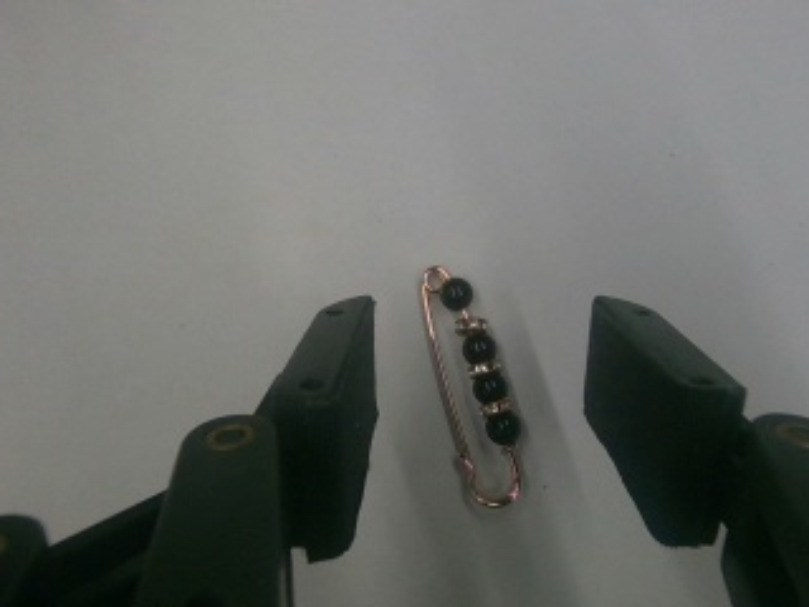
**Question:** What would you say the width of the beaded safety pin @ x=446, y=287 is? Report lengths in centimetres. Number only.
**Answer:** 1.4

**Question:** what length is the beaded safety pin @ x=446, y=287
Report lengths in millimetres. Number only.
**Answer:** 55

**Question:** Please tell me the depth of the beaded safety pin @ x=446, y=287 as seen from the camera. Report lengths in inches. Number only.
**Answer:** 5.1

